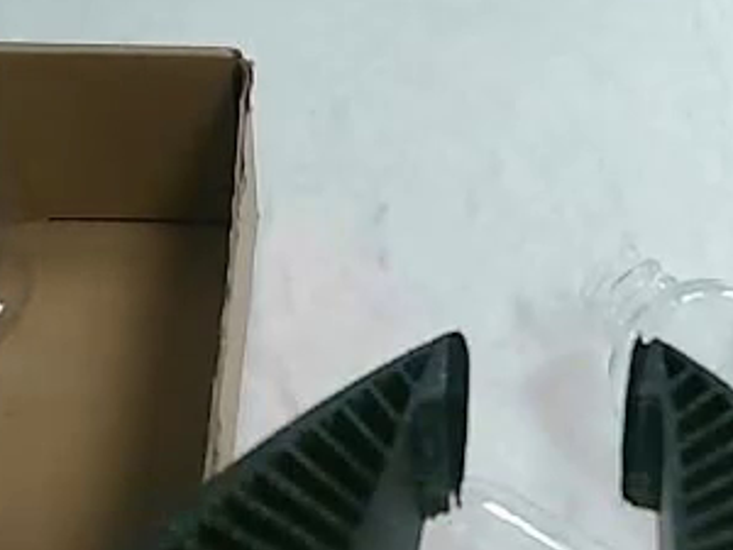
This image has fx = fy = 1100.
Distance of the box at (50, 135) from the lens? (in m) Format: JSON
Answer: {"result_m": 0.266}
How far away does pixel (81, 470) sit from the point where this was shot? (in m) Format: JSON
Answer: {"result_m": 0.243}
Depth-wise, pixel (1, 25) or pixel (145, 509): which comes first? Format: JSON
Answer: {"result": "pixel (145, 509)"}
